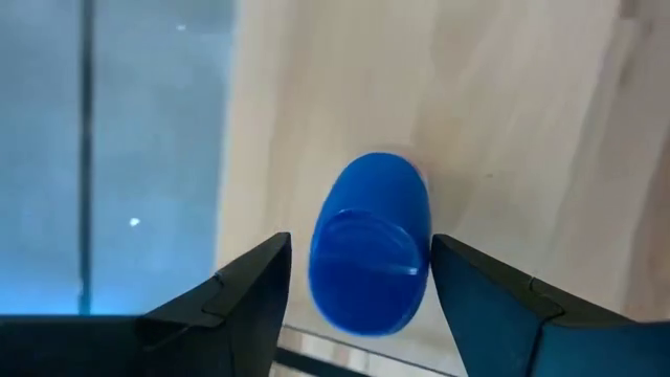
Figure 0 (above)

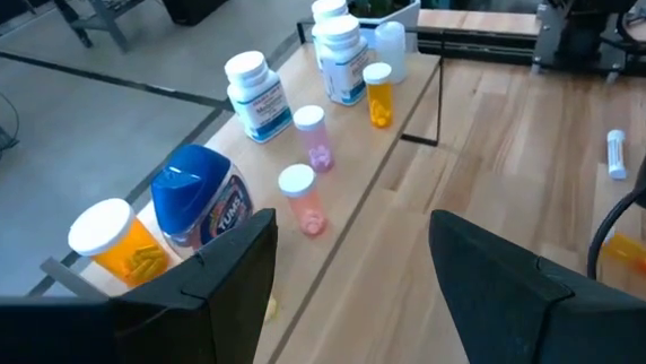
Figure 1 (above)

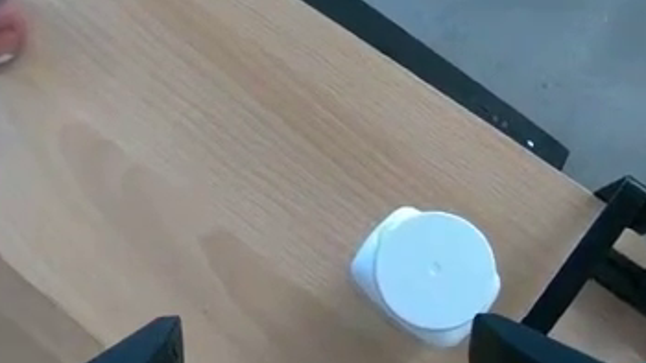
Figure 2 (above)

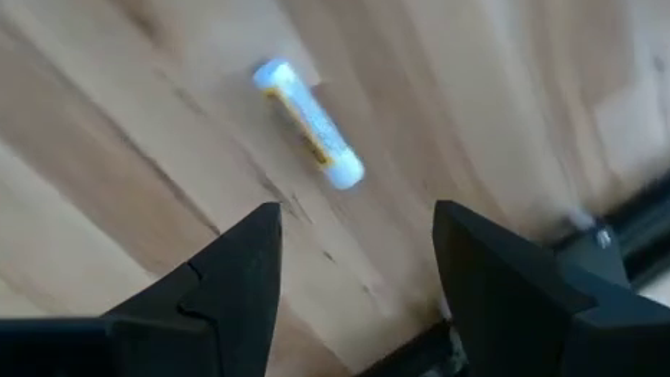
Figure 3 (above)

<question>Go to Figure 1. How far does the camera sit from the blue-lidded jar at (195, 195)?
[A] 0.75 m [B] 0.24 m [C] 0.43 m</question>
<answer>B</answer>
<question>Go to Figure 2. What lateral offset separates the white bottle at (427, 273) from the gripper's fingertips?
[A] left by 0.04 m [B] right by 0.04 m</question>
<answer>B</answer>
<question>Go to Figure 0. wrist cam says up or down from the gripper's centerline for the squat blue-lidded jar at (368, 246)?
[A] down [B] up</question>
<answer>B</answer>
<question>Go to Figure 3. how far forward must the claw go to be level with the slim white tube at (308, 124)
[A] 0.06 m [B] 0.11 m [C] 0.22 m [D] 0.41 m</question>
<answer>B</answer>
